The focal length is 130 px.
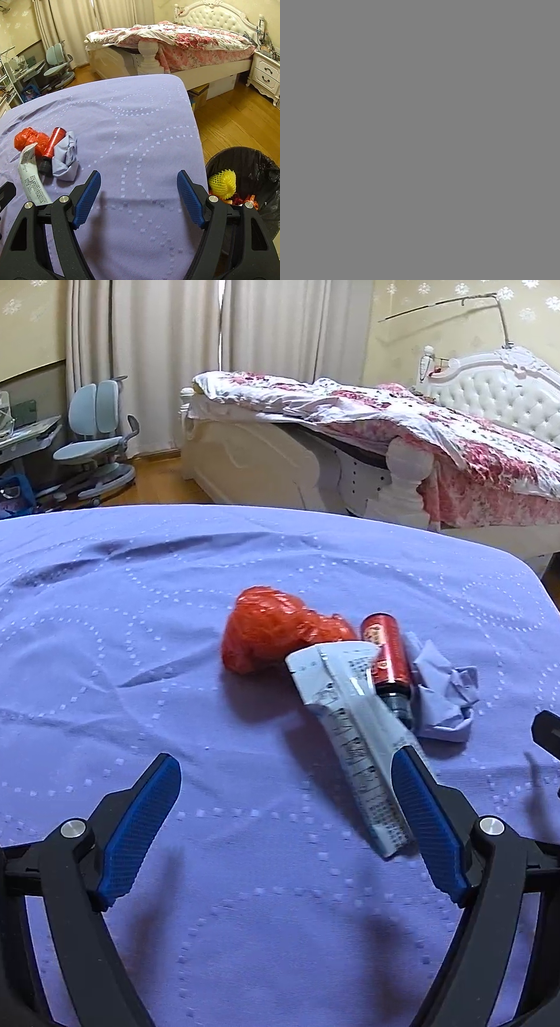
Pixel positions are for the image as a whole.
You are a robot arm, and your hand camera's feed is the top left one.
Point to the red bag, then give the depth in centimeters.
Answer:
(28, 139), 14.1 centimeters

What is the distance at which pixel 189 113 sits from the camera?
0.171 metres

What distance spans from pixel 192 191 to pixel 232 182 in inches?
9.27

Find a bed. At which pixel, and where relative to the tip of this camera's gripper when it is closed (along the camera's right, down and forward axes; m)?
(182, 41), offset (0.220, -0.548, 0.395)

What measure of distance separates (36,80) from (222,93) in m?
3.085

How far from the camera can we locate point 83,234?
9.3cm

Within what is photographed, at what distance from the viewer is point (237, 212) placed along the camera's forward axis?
0.195 feet

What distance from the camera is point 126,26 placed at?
81.03 inches

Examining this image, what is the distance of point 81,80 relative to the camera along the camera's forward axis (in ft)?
6.109

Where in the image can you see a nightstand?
(268, 73)

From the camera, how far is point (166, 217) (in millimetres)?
97

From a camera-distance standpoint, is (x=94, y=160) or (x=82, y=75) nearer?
(x=94, y=160)

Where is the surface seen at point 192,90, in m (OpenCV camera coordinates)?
(0.380, -0.359, 0.868)

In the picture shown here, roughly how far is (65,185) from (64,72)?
8.573ft

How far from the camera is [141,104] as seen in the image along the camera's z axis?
0.198m

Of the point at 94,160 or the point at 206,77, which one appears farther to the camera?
the point at 206,77

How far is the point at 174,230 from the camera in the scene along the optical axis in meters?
0.088

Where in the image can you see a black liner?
(268, 172)

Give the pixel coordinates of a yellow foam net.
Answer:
(223, 181)

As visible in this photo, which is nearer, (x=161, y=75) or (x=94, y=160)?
(x=94, y=160)

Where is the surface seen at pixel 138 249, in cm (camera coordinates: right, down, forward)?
(-0.1, 9.0, 8.1)

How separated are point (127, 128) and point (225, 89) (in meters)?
1.433
